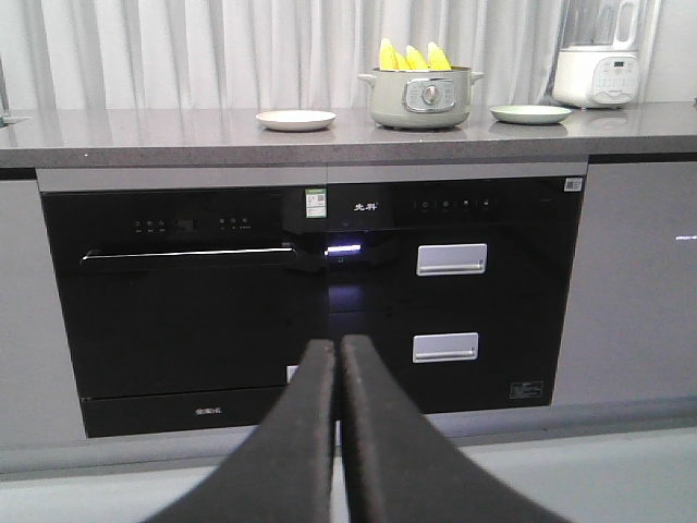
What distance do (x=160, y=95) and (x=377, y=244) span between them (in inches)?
35.60

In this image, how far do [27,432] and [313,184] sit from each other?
2.965 ft

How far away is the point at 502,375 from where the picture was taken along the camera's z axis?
1.397 metres

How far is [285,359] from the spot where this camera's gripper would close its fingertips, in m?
1.217

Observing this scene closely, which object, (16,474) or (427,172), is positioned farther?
(16,474)

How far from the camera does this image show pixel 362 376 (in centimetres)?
9.6

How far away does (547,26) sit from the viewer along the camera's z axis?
5.599 ft

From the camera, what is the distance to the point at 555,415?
1.469 meters

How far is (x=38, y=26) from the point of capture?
5.250 ft

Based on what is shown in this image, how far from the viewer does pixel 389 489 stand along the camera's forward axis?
0.064m

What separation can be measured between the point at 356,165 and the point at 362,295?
1.031ft

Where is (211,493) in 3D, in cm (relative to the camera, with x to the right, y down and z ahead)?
(-1.5, 3.0, 6.4)

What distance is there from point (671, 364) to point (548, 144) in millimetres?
733

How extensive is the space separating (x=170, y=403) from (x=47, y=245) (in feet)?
1.530

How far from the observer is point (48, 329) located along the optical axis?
119.9 centimetres

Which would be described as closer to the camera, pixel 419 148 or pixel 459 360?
pixel 419 148

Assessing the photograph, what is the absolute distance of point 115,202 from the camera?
44.34 inches

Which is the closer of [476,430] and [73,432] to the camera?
[73,432]

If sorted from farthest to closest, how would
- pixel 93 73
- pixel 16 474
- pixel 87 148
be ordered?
1. pixel 93 73
2. pixel 16 474
3. pixel 87 148

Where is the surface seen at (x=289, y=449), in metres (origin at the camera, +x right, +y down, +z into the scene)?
(-0.007, 0.029, 0.074)

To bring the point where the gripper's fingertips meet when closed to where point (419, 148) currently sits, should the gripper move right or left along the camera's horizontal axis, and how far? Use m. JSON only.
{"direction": "right", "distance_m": 0.176}

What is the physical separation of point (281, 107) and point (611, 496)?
4.552 feet

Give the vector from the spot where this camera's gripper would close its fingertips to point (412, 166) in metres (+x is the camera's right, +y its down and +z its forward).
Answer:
(0.163, -0.188, 1.048)

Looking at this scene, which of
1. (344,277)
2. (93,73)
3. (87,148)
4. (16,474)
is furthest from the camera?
(93,73)

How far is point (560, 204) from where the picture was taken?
4.061 ft

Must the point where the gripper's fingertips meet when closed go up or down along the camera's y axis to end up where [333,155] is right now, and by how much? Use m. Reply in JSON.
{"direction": "up", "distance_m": 0.206}

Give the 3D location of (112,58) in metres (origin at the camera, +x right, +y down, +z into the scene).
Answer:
(-0.673, -0.543, 1.632)
